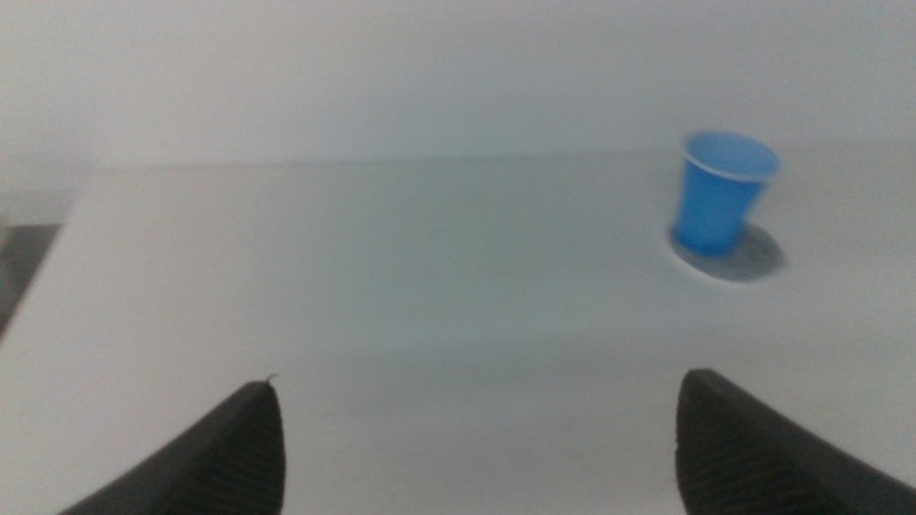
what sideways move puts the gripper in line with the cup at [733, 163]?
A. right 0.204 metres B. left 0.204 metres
A. right 0.204 metres

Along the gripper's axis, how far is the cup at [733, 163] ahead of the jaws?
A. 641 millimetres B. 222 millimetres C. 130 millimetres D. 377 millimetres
D. 377 millimetres

